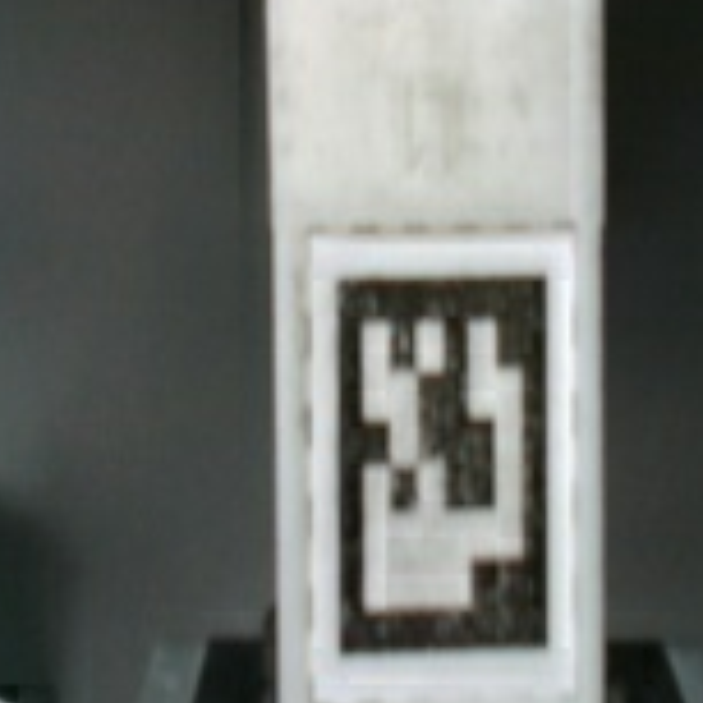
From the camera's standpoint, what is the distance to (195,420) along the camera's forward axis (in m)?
0.127

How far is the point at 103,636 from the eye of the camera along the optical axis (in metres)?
0.136

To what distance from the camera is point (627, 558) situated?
124mm

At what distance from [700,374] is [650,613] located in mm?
26

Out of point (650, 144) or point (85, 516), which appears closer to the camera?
point (650, 144)

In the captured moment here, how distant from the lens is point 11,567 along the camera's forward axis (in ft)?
0.443

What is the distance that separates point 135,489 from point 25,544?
0.021 meters

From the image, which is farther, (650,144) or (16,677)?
(16,677)

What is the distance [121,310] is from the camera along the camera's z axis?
0.409 ft

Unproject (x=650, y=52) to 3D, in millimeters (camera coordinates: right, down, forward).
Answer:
(46, -26, 109)

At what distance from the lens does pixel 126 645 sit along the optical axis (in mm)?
136

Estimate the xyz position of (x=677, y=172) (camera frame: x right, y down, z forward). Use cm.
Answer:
(5.2, -1.6, 11.2)

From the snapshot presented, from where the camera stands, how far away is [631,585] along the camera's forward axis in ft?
0.410

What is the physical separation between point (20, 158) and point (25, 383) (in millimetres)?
22

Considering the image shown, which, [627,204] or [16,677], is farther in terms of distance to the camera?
[16,677]

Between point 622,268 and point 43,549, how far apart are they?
10.4cm

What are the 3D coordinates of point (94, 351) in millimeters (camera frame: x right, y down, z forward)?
(-44, 0, 126)

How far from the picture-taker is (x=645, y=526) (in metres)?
0.123

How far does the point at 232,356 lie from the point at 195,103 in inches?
0.96

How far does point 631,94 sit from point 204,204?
0.227 feet

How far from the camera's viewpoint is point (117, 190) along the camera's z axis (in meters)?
0.121
